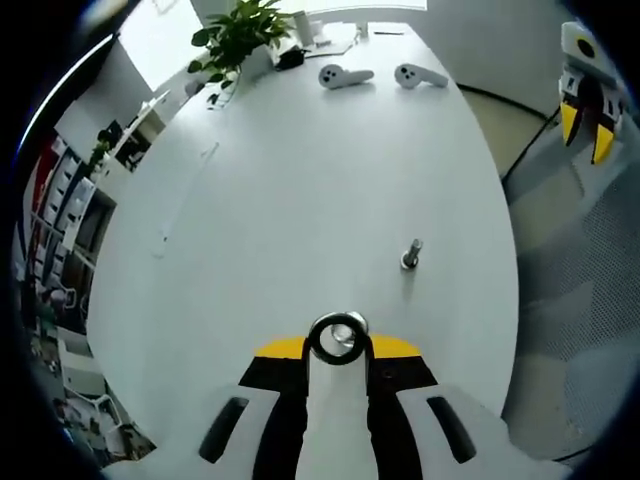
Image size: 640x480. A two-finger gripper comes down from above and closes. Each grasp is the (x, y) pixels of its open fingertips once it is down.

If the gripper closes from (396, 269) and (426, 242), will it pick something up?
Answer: Yes

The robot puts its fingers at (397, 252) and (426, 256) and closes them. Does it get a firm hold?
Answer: Yes

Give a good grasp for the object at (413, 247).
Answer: [[396, 249], [428, 260]]

